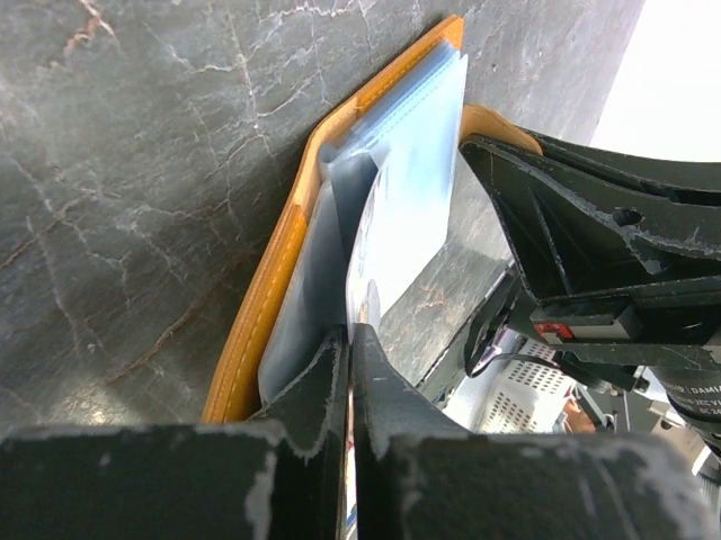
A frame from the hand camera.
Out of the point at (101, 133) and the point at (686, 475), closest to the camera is the point at (686, 475).
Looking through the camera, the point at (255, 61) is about 10.0 cm away.
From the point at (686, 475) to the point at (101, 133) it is 8.7 cm.
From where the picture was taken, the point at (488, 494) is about 3.1 cm away.
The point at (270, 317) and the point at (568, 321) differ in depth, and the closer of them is the point at (270, 317).
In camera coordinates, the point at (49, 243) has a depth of 7.9 cm.
